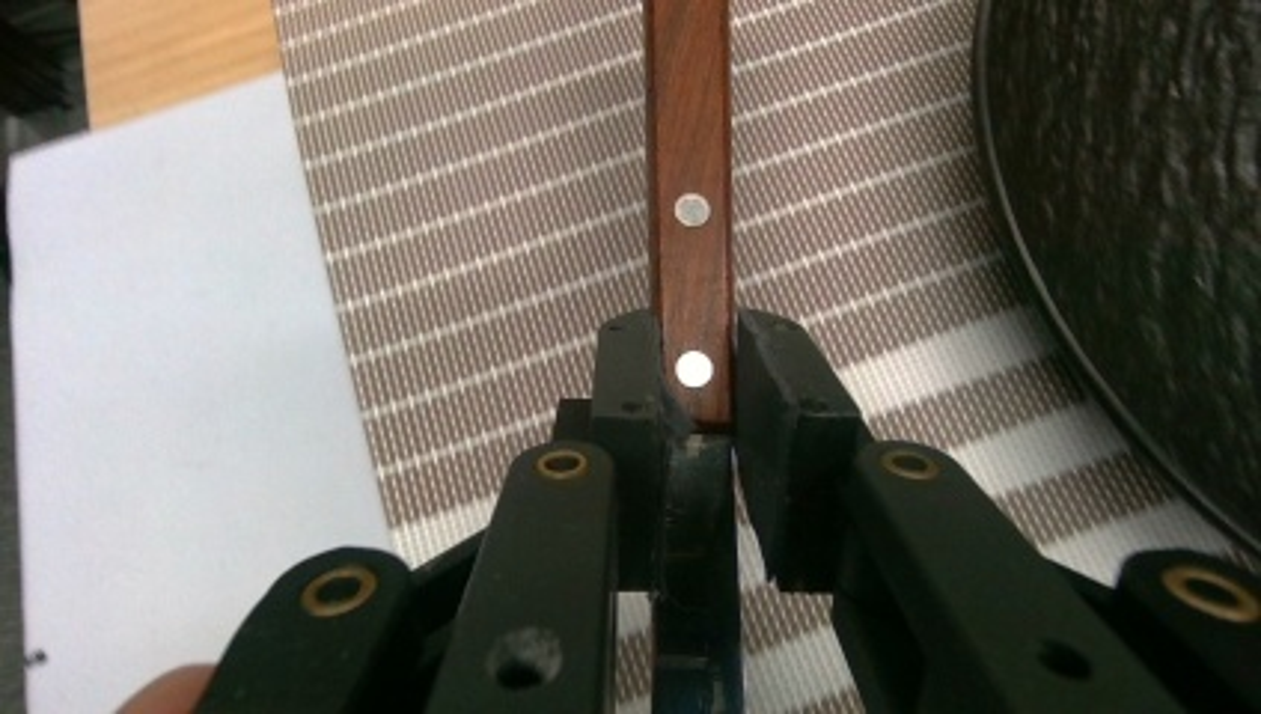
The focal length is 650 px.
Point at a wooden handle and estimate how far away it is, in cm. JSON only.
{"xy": [703, 266], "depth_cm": 9.8}
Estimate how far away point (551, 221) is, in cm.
14.7
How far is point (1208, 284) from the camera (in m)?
0.121
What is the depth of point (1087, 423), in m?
0.128
